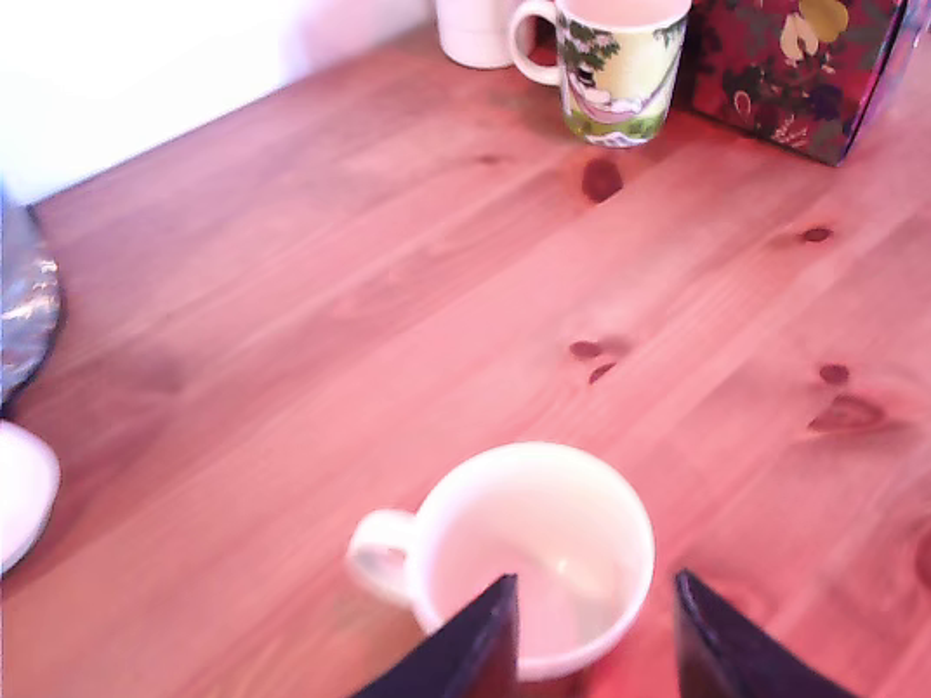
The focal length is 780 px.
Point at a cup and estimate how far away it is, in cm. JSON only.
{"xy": [619, 47], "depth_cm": 44.5}
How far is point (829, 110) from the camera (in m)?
0.47
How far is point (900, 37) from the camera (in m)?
0.44
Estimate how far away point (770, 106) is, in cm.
49.3
